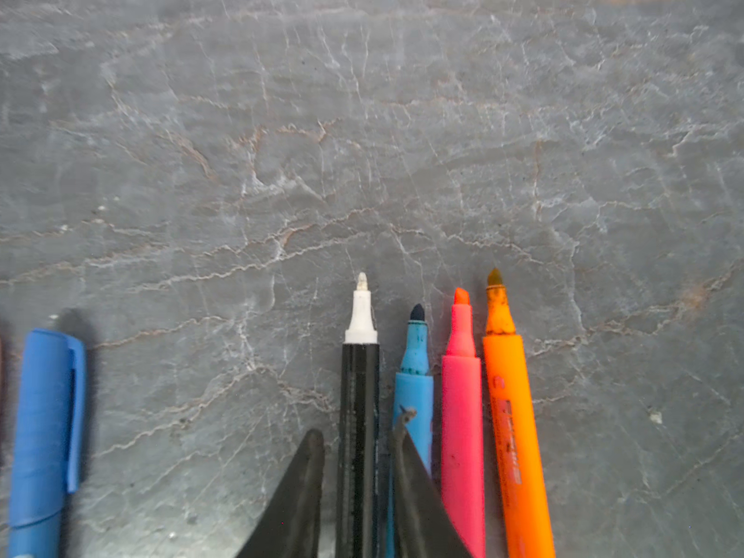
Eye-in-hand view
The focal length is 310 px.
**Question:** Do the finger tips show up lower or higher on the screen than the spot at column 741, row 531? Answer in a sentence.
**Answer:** The finger tips are higher in the photo.

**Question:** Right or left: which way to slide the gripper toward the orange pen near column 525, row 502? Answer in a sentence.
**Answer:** To reach the orange pen near column 525, row 502, the hand has to go right.

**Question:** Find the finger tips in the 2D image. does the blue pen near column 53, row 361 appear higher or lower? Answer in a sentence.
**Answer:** The blue pen near column 53, row 361 is higher in the 2D image.

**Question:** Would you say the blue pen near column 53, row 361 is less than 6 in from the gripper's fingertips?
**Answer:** Yes

